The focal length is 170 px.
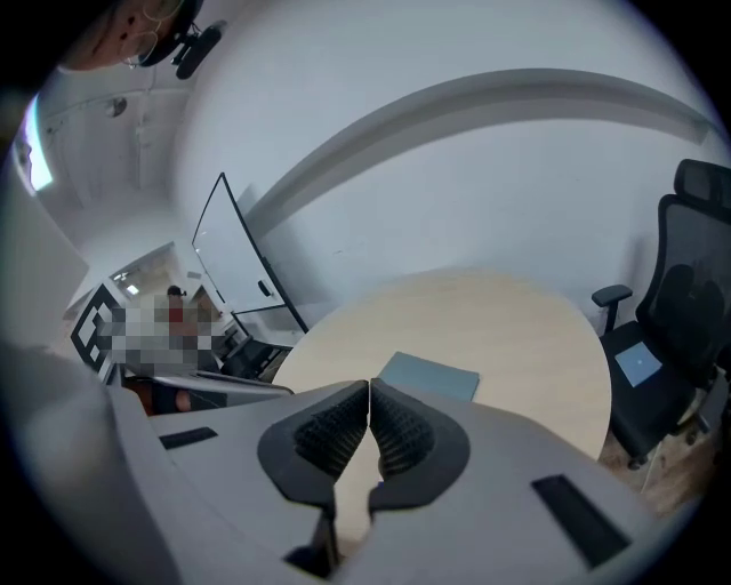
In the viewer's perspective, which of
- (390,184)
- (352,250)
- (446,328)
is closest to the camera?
(446,328)

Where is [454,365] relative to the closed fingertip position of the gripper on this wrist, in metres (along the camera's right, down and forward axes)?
(0.223, 0.127, 0.274)

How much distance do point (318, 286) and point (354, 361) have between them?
3.155 feet

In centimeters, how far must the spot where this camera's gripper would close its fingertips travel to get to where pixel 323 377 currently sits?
49.6

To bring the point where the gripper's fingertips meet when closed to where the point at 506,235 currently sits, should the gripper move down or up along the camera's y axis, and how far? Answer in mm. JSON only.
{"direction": "up", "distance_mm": 316}

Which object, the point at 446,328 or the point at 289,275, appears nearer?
the point at 446,328

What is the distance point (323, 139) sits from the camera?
64.8 centimetres

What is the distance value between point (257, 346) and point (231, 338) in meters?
0.70

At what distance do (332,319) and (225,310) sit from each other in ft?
5.95

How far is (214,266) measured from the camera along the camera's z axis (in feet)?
4.85

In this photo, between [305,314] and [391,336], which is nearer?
[391,336]

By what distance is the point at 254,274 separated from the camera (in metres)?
1.12

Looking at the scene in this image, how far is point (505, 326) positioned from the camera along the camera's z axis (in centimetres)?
39.9

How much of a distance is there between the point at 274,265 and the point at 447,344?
1.59 metres

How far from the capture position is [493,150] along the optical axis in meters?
0.51

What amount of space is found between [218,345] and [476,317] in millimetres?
2833

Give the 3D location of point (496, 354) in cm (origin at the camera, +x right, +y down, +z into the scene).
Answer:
(31.2, 15.2, 34.4)

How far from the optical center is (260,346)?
60.08 inches

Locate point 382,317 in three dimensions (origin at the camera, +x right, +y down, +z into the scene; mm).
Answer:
(65, 105, 711)

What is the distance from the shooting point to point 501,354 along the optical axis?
33.6cm

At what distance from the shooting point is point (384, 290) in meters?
0.93

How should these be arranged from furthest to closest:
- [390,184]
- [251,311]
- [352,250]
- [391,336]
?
[251,311] → [352,250] → [390,184] → [391,336]

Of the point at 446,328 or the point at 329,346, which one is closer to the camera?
the point at 446,328

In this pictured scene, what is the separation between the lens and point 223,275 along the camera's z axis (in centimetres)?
144.9

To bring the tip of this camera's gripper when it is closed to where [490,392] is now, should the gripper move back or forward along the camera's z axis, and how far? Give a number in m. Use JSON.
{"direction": "forward", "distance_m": 0.173}

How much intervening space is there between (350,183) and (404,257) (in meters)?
0.52

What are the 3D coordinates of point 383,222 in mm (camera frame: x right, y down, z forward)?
(91, -380, 900)
